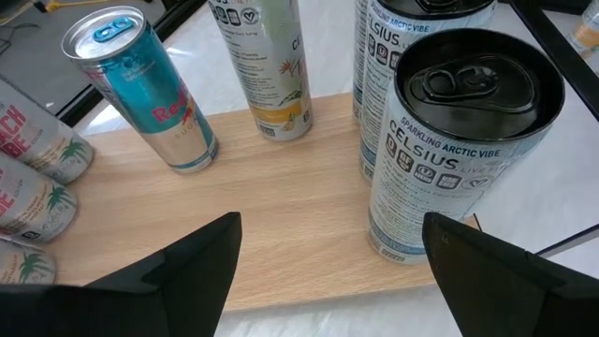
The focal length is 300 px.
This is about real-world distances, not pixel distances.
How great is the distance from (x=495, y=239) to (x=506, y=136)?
1.35 inches

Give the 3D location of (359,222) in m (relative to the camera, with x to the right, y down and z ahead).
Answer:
(0.047, 0.041, 0.245)

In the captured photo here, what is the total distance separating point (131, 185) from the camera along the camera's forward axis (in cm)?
28.9

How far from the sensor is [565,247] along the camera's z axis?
0.146m

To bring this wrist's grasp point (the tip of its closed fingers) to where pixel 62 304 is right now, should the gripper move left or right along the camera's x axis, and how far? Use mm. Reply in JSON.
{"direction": "left", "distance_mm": 40}

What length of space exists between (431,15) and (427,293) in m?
0.222

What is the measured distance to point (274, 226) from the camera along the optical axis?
0.825ft

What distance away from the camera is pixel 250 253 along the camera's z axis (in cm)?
24.2

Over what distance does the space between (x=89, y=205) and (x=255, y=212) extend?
161 mm

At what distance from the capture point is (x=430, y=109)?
0.103 meters

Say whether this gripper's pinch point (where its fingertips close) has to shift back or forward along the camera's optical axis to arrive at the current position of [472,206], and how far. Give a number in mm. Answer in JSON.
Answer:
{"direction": "forward", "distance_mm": 27}

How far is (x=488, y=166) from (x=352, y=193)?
6.23 inches

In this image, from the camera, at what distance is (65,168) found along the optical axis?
11.03 inches

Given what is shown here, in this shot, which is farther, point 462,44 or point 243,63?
point 243,63

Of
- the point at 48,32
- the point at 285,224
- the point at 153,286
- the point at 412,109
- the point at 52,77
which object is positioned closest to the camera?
the point at 153,286

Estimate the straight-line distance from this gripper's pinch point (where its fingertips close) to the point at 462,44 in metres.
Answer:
0.084

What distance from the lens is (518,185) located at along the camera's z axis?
0.295 m

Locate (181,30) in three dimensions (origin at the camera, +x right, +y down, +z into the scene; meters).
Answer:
(-0.197, -0.231, 0.490)

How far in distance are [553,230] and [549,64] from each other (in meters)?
0.237

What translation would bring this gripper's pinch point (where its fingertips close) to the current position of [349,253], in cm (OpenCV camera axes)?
(2.6, 4.4, 12.5)

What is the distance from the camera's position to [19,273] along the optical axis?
21.9cm

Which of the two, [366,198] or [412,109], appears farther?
[366,198]

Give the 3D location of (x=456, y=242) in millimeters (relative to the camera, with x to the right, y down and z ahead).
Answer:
(43, 20, 85)

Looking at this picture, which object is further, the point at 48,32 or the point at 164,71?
the point at 48,32

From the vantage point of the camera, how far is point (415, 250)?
194 mm

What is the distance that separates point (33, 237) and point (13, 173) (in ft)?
0.194

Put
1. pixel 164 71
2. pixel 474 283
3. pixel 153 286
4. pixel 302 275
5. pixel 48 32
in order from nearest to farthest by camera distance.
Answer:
pixel 153 286, pixel 474 283, pixel 164 71, pixel 302 275, pixel 48 32
